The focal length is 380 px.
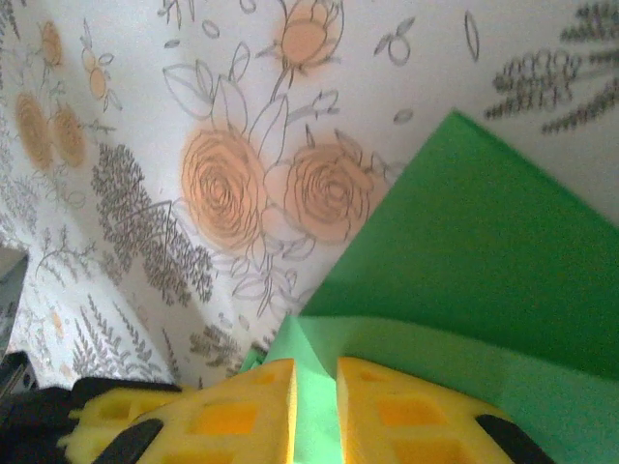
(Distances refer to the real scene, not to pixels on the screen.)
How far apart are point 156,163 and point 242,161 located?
46mm

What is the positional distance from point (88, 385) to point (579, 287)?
15.9 cm

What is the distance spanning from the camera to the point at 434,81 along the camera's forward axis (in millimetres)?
76

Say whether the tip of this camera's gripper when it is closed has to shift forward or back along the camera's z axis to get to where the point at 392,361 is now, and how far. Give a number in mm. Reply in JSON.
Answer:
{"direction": "back", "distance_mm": 17}

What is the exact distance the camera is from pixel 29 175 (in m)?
0.22

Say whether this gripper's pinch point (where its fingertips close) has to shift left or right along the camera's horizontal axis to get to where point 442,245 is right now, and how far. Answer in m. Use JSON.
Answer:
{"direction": "right", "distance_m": 0.024}

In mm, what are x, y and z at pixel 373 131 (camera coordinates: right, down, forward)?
(14, -23, 87)

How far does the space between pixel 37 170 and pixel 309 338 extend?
0.20m

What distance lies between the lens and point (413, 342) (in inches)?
2.90

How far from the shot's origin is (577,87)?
63 millimetres

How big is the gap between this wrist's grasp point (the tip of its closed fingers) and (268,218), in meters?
0.05

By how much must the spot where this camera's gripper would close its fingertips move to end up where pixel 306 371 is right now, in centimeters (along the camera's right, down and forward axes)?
(-0.3, 0.0, 0.2)

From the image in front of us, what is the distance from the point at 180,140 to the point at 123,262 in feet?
0.26

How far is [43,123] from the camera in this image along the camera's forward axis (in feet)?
0.62

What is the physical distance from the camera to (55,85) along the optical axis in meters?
0.17

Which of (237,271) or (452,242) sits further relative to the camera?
(237,271)

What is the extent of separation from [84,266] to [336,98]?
181 millimetres

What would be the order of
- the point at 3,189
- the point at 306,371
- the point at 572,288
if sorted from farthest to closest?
the point at 3,189 > the point at 306,371 > the point at 572,288

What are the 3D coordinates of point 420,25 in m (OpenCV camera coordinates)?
(0.022, -0.041, 0.075)

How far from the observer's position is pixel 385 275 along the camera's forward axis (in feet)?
0.27

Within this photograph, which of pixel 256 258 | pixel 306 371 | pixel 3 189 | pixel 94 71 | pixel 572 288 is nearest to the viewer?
pixel 572 288

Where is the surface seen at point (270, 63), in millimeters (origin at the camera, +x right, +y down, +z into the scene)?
(-11, -44, 99)

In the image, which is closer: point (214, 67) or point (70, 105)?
point (214, 67)

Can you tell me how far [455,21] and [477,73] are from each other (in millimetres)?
11

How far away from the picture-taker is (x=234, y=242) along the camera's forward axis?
125mm

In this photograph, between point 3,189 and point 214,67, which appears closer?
point 214,67

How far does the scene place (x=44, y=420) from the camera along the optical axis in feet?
0.40
